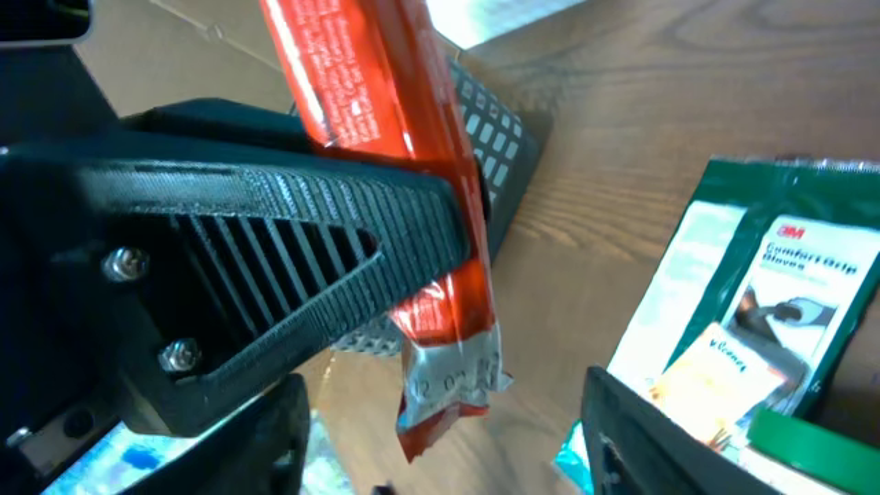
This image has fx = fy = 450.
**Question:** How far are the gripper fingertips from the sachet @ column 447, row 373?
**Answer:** 0.8 centimeters

